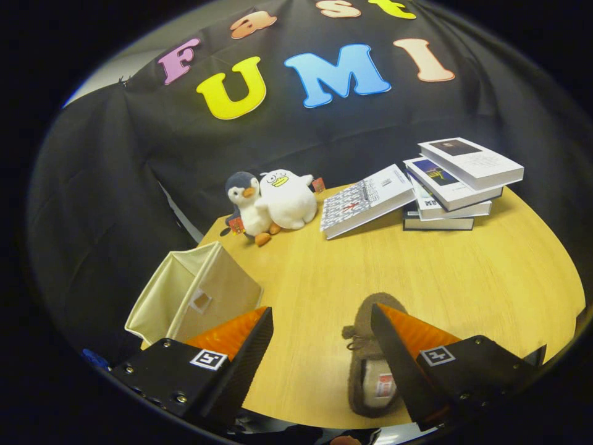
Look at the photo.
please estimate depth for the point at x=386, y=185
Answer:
Estimated at 457 mm.
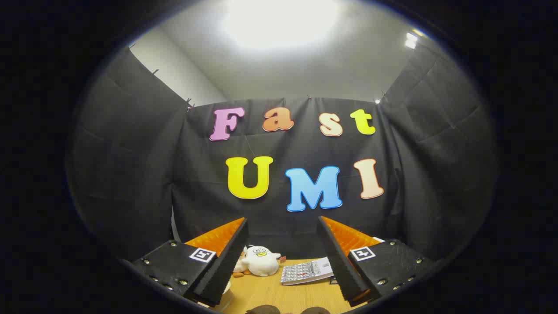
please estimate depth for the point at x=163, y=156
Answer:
Estimated at 852 mm.
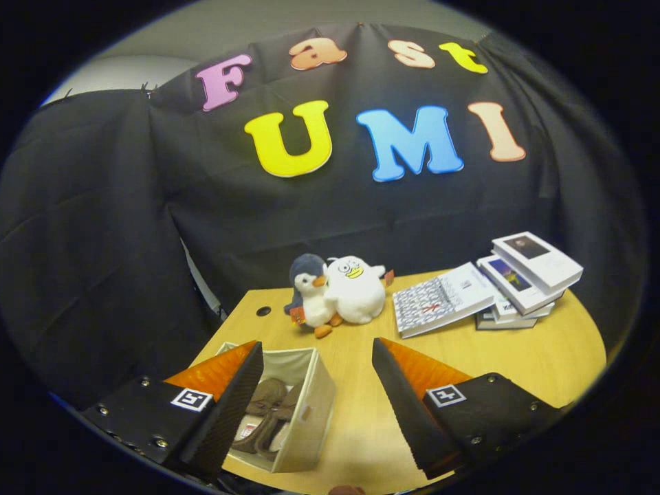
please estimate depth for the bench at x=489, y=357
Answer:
Estimated at 343 mm.
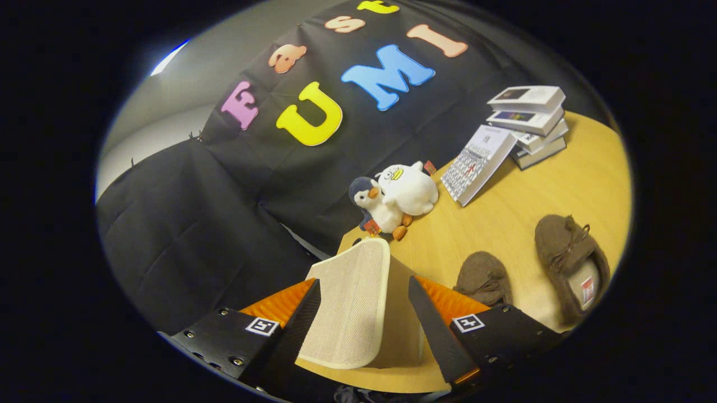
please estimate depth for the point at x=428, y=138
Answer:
Estimated at 746 mm.
